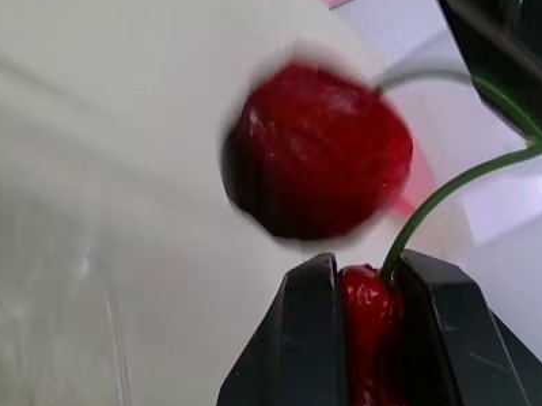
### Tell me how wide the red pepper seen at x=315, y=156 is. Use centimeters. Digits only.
2.8

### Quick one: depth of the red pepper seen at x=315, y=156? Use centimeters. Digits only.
8.3

